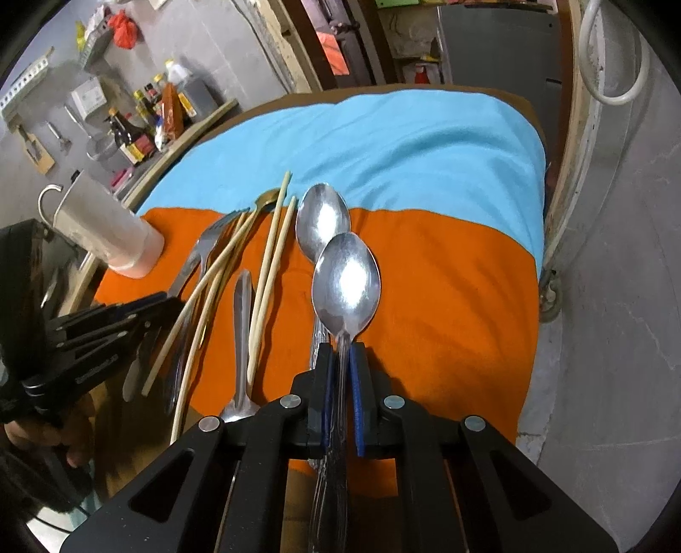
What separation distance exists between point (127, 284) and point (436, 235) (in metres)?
0.321

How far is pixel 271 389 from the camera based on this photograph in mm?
124

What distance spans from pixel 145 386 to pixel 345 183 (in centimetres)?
20.5

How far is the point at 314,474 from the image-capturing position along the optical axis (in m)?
0.093

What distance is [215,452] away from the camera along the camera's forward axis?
0.053 metres

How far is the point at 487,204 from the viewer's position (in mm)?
139

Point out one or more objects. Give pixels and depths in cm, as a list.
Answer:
- polished spoon [346,285]: 13.6 cm

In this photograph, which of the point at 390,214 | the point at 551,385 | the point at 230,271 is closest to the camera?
the point at 390,214

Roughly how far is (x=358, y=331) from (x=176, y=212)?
0.875ft

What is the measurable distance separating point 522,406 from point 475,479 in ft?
0.255

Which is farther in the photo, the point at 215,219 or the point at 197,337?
the point at 215,219

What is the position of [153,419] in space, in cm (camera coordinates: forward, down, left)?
(13.0, 9.4, 12.9)

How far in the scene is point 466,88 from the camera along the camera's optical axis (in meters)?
0.187

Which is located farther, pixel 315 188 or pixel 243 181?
pixel 243 181

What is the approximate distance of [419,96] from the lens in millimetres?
180

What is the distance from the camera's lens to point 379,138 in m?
0.183

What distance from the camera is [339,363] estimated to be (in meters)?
0.115

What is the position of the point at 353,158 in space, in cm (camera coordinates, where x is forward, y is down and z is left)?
(18.7, -9.8, -1.2)
